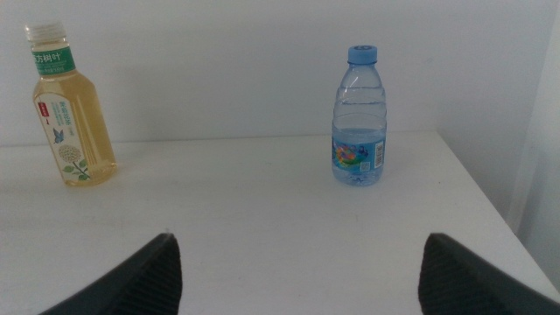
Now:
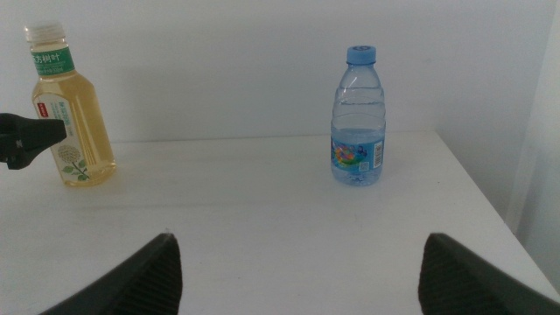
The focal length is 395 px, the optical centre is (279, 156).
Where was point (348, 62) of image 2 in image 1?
[349, 62]
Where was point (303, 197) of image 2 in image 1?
[303, 197]
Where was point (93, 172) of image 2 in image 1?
[93, 172]
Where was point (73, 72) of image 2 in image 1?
[74, 71]
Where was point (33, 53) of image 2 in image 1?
[34, 53]
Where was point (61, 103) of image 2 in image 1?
[62, 103]
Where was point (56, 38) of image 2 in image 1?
[57, 38]
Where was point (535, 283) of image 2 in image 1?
[536, 283]
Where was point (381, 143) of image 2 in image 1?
[382, 143]
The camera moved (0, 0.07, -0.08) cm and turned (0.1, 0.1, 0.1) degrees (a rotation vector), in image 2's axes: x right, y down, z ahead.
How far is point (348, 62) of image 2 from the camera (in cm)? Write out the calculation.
In image 1: (349, 62)
Lens distortion: small
With the camera's turn undone = (349, 62) rotated by (-0.1, -0.1, -0.1) degrees = (348, 63)
Parallax in y = 63 - 62 = 1 px, too small to triangulate
Depth ≈ 45.3 cm
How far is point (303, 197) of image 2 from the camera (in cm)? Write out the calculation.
In image 1: (303, 197)
Lens distortion: small
With the camera's turn undone = (303, 197) rotated by (-0.1, -0.1, -0.1) degrees = (302, 198)
Parallax in x = 302 - 303 = -1 px, too small to triangulate
Depth ≈ 48.8 cm
